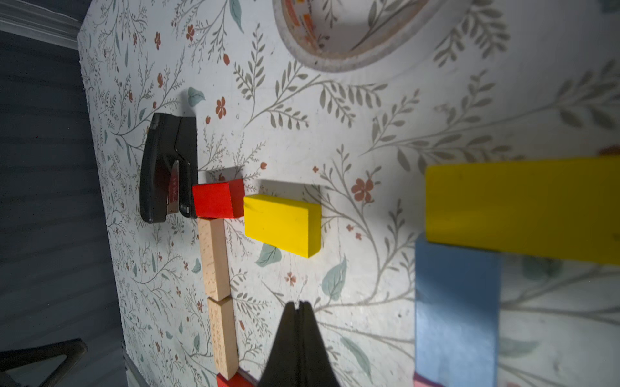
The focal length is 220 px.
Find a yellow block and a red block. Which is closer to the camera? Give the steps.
Yellow block: pixel (543, 208), depth: about 7.1 cm
Red block: pixel (218, 198), depth: about 18.5 cm
Comparison: 7.1 < 18.5
Closer to the camera: yellow block
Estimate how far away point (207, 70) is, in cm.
19.7
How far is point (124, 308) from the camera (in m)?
0.51
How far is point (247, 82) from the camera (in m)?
0.17
